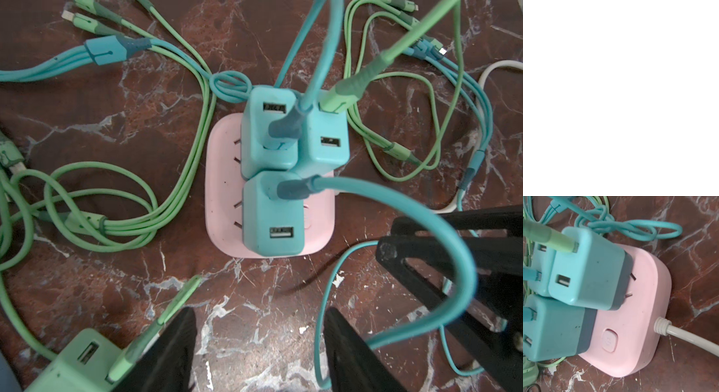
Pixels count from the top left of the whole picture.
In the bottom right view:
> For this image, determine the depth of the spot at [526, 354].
Depth: 127 mm.
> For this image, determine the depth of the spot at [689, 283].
Depth: 136 mm.
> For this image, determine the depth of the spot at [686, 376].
Depth: 129 mm.
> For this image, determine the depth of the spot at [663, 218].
Depth: 156 mm.
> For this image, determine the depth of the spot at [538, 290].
Depth: 122 mm.
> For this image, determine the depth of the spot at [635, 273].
Depth: 132 mm.
